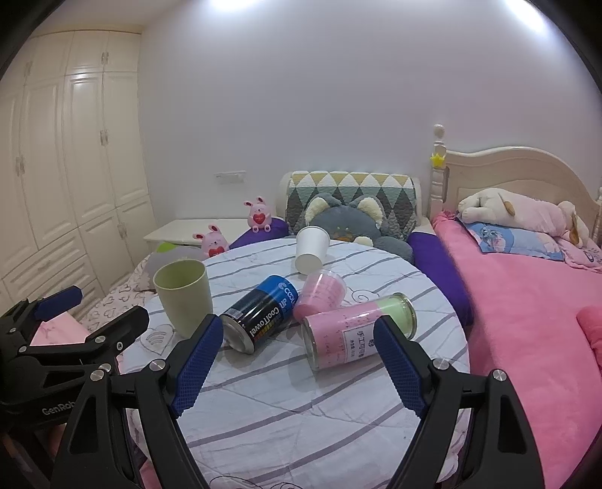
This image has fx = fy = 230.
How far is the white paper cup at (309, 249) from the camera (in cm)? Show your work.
Physical span ≈ 6.0 cm
Edge pixels: (295, 249), (327, 251)
Span in the image = √((327 - 295)² + (251 - 249)²) = 32 px
Depth = focal length · physical span / span in the image = 230 · 6.0 / 32 = 43.1 cm
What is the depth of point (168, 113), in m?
1.331
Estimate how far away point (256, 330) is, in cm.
26.9
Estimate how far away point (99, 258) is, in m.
1.347
